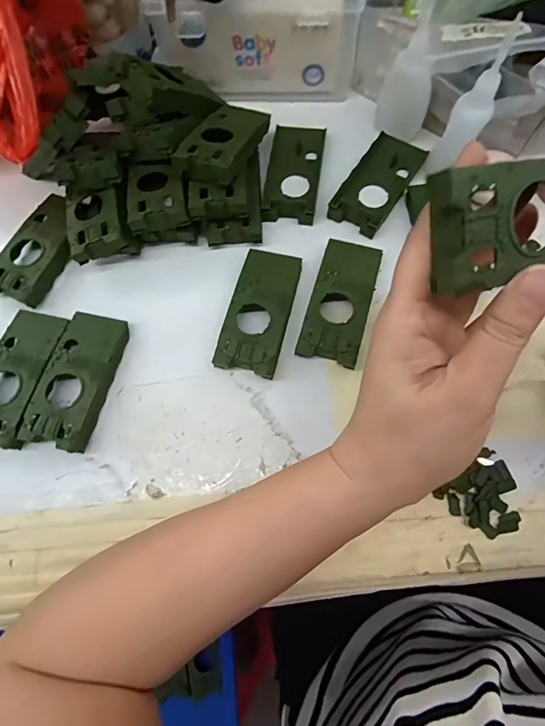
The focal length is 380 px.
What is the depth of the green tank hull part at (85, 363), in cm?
28.9
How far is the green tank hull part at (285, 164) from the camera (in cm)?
34.1
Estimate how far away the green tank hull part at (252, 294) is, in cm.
29.8
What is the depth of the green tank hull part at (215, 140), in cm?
31.8
